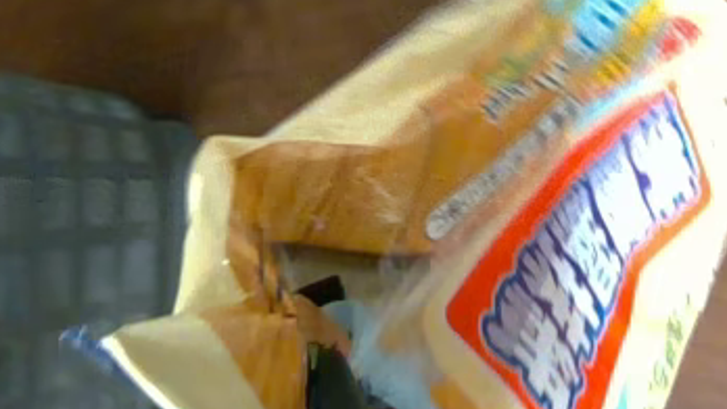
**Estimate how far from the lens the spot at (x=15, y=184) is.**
Its depth is about 0.289 m.

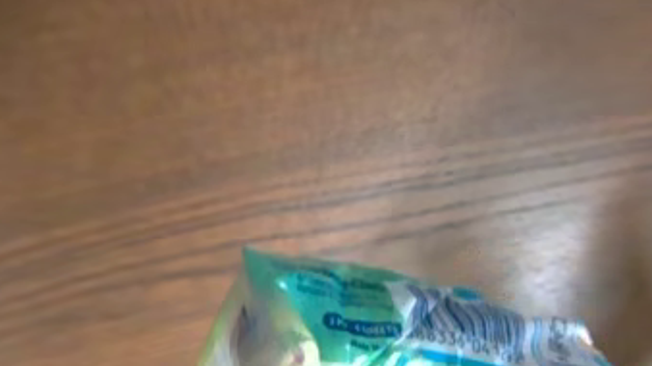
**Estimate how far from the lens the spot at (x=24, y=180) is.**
Its depth is about 0.216 m.

